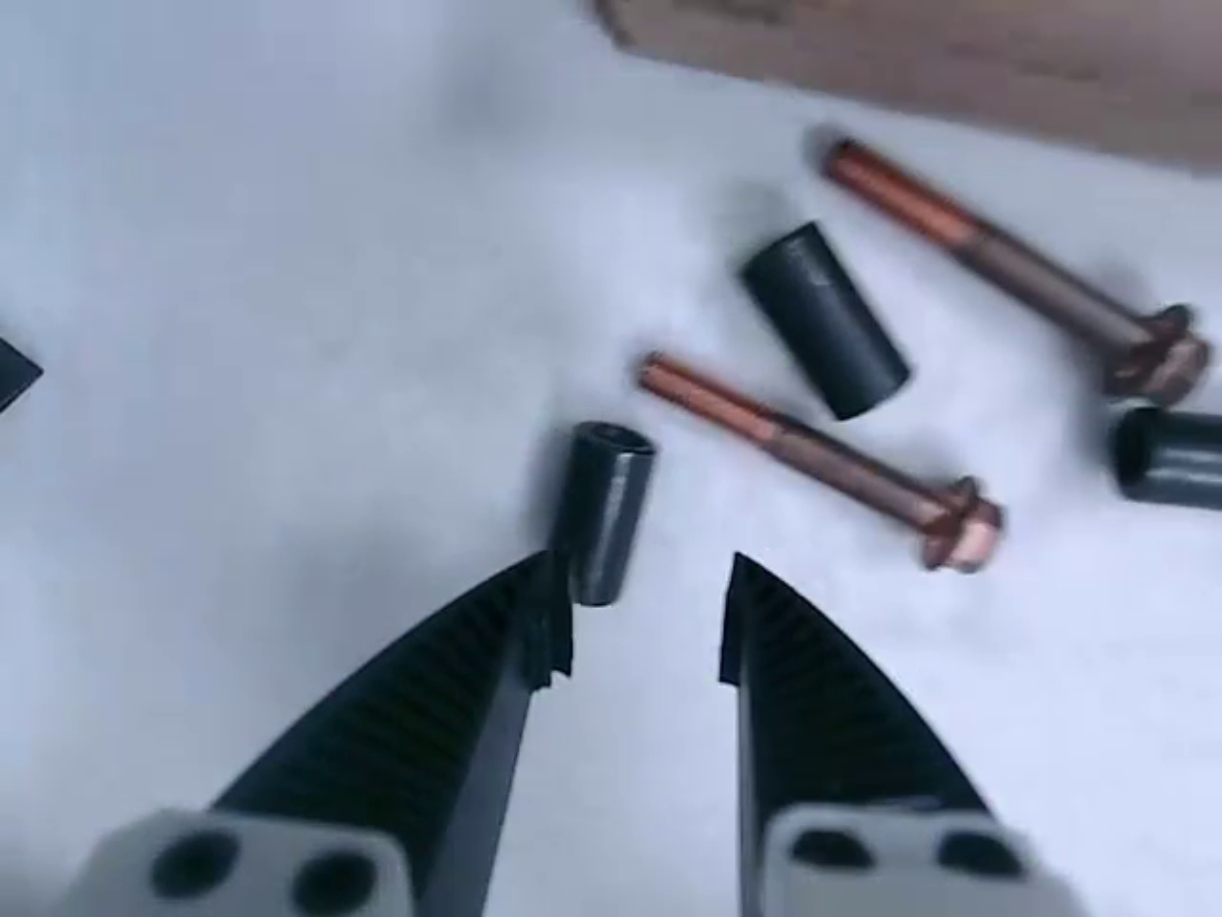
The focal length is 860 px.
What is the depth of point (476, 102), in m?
0.163
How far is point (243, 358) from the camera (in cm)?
18.1
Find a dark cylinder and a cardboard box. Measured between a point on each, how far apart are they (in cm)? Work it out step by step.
Dark cylinder: at (608, 469), depth ≈ 16.2 cm
Cardboard box: at (1104, 75), depth ≈ 10.8 cm
Gap across the image ≈ 8.1 cm
Depth gap = 16.2 − 10.8 = 5.4 cm
Distance = √(gap across the image² + depth gap²) = √(8.1² + 5.4²) = 9.7 cm
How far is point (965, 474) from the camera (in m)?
0.171
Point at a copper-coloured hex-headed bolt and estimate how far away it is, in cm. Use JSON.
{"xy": [957, 524], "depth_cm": 15.9}
